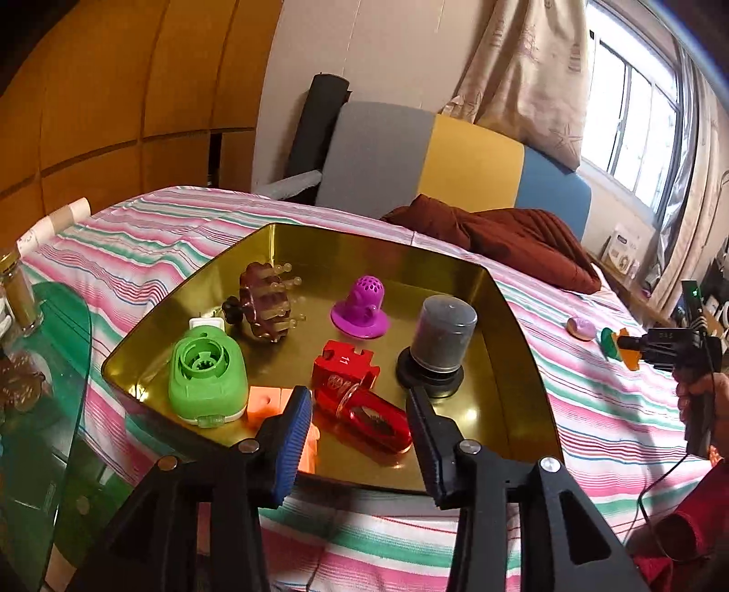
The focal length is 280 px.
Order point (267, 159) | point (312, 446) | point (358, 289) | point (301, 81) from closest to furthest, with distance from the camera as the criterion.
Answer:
point (312, 446)
point (358, 289)
point (301, 81)
point (267, 159)

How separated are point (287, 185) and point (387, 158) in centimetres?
40.4

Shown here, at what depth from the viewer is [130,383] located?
0.14 meters

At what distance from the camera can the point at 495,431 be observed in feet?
0.61

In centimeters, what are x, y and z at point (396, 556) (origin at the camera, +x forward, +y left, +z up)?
(11.2, -2.1, -13.2)

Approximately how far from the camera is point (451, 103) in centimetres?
90.4

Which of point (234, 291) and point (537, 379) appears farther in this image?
point (234, 291)

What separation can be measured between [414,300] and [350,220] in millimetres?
269

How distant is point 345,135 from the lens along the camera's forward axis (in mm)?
917

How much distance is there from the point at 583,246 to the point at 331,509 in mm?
1635

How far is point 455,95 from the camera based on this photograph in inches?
35.48

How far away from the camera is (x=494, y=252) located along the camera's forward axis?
51.1cm

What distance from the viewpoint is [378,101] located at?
99.0cm

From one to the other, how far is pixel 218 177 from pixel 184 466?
4.180 feet

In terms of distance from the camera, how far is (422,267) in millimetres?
326

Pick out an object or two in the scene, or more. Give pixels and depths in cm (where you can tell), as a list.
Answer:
- purple perforated dome [362, 309]: 24.6 cm
- red block [344, 364]: 19.8 cm
- dark red quilt [501, 237]: 50.3 cm
- gold tray [506, 318]: 23.4 cm
- green glass table [46, 364]
- jar [17, 290]

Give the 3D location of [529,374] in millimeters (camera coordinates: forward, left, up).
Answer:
(176, -126, -42)

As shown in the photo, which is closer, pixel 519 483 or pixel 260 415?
pixel 519 483
